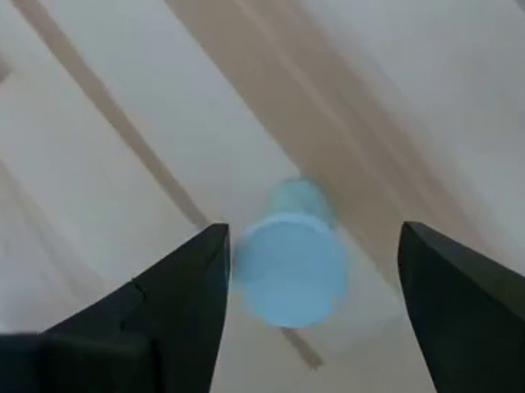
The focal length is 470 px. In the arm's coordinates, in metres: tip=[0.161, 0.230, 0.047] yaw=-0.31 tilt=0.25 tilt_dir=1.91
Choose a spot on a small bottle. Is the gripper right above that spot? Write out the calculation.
Small bottle: pixel (289, 272)
Going straight down, the gripper lands at: (318, 241)
Error right in the picture ≈ -0.006 m
Error up in the picture ≈ -0.007 m
Picture right, in the arm's axes = (cos(yaw), sin(yaw)) = (cos(-0.31), sin(-0.31)) = (0.952, -0.305)
Picture up, in the arm's axes = (-sin(yaw), cos(yaw)) = (0.305, 0.952)
Move = error right × picture right + error up × picture up = -0.006 × (0.952, -0.305) + (-0.007) × (0.305, 0.952) = (-0.008, -0.005) m
Target = tip + move = (0.161, 0.230) + (-0.008, -0.005) = (0.153, 0.225) m
Length of the move = √((-0.008)² + (-0.005)²) = 0.009 m
Lined up (within 0.02 m)? 0.009 < 0.02, so yes
